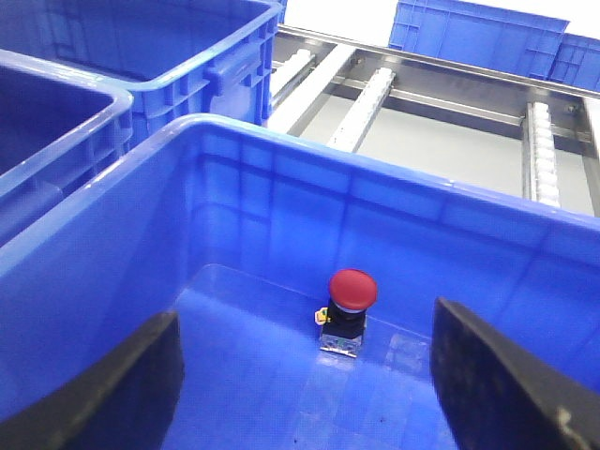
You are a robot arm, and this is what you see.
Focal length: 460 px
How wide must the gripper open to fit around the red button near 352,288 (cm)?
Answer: 3.6 cm.
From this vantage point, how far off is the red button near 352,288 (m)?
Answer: 0.347 m.
